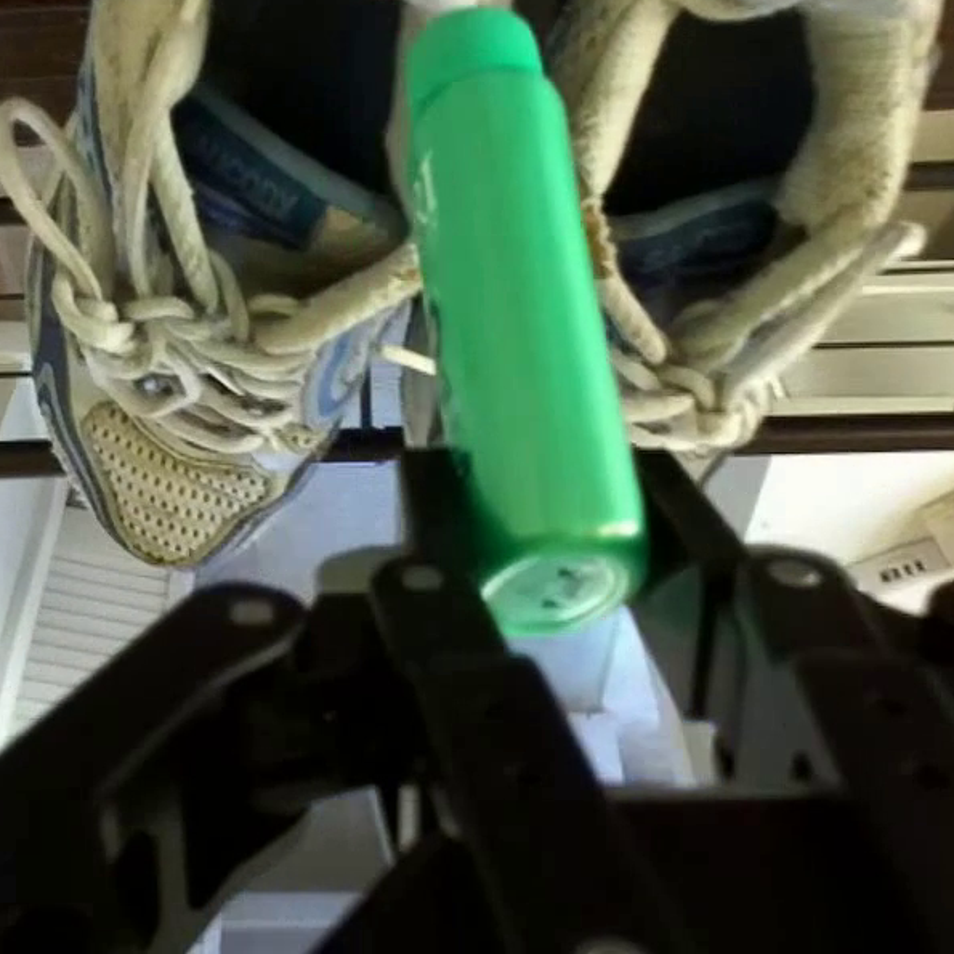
the green bottle depth from viewpoint: 15.7 centimeters
physical length of the green bottle: 9.6 centimeters
width (the green bottle): 2.3 centimeters
